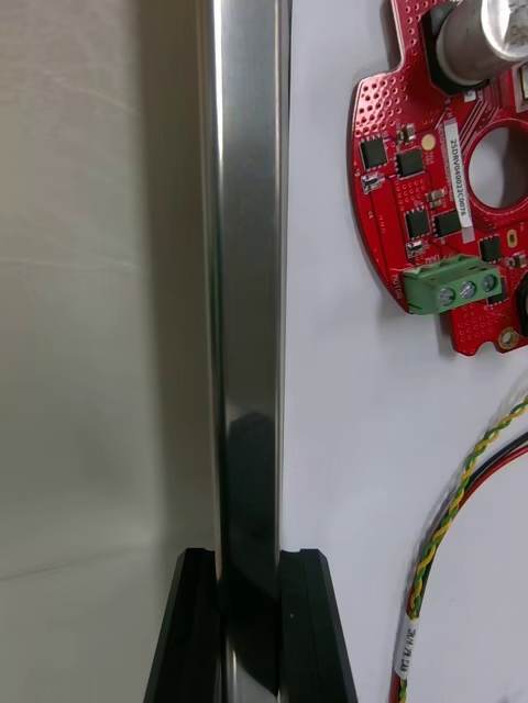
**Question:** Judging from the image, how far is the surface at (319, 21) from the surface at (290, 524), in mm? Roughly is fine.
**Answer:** 125

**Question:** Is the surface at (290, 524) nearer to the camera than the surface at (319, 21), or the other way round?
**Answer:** surface at (319, 21)

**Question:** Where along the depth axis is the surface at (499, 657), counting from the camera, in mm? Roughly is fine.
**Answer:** 171

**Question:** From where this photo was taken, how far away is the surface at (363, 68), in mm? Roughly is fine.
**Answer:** 98

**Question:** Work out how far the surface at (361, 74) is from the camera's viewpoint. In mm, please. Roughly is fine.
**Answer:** 98

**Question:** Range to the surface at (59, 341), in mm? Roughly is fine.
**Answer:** 91

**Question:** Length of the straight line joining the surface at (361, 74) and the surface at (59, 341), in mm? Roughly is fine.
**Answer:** 90

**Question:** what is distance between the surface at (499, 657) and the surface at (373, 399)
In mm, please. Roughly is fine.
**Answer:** 136

